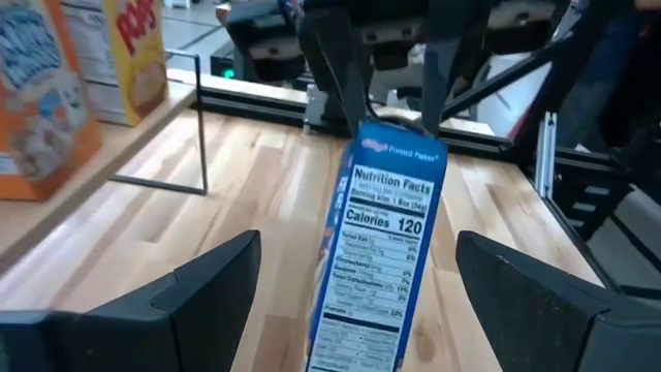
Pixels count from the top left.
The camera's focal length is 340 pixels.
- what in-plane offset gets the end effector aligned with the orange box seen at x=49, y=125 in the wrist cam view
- Aiming the tool tip at the orange box seen at x=49, y=125 without moving forward requires 0.172 m left and 0.025 m up.
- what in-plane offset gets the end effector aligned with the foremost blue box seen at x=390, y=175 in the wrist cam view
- Aiming the tool tip at the foremost blue box seen at x=390, y=175 without moving forward requires 0.016 m right and 0.010 m up.
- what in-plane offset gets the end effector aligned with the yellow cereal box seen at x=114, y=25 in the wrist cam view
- Aiming the tool tip at the yellow cereal box seen at x=114, y=25 without moving forward requires 0.162 m left and 0.084 m up.
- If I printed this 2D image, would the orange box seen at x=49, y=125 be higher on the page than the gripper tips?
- Yes.
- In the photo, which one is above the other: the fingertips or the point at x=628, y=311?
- In the photo, the fingertips are above the point at x=628, y=311.
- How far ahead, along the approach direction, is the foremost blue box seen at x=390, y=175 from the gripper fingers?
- Projected onto the approach axis, the distance from the fingertips to the foremost blue box seen at x=390, y=175 comes to 0.045 m.
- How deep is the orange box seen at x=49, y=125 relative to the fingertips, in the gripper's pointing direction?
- The forward offset of the orange box seen at x=49, y=125 from the gripper's fingertips along the gripper's axis is 0.092 m.
